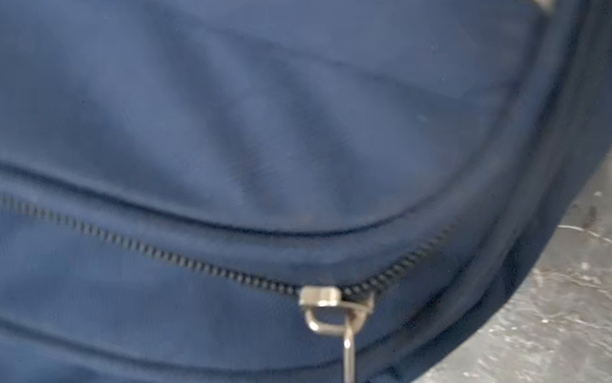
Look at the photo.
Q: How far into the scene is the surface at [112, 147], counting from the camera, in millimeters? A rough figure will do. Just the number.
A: 102
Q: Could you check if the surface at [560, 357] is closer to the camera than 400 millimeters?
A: Yep.
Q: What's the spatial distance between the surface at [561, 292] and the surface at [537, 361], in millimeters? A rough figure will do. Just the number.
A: 34
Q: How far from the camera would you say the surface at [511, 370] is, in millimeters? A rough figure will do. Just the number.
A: 206
